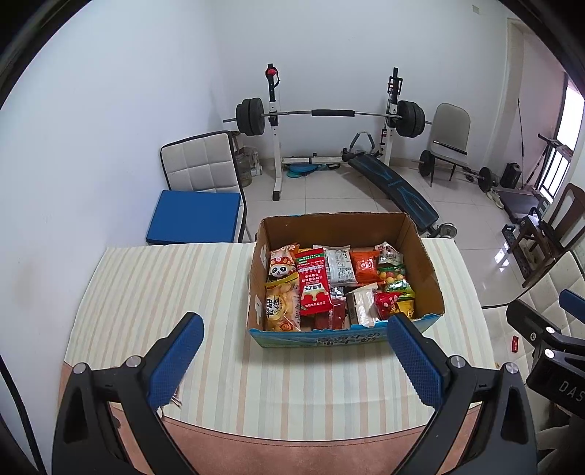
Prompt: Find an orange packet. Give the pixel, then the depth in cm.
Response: (363,264), 44 centimeters

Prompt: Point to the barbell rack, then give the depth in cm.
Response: (274,114), 149 centimeters

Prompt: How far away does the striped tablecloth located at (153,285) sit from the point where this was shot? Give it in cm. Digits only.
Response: 50

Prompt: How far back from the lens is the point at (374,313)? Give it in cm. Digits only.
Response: 38

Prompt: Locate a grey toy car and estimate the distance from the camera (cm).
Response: Can't see any grey toy car.

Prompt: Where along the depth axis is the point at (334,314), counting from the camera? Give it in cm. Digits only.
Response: 39

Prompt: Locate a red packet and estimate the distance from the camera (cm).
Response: (313,281), 41 centimeters

